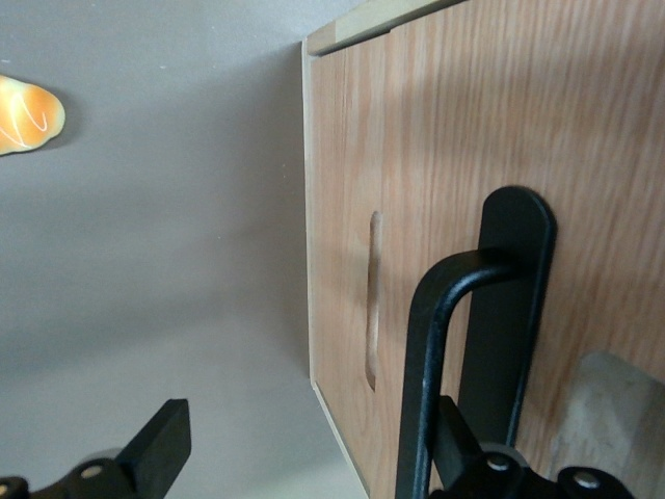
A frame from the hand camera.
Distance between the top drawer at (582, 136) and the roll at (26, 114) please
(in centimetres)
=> It comes to 31.3 cm.
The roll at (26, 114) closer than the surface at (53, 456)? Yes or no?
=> yes
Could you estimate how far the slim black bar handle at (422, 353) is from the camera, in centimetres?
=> The depth is 12.8 cm.
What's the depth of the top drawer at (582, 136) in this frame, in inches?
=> It's about 4.1 in away.
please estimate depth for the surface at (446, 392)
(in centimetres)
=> Maybe 17.9 cm.
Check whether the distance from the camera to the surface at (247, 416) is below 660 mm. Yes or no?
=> yes
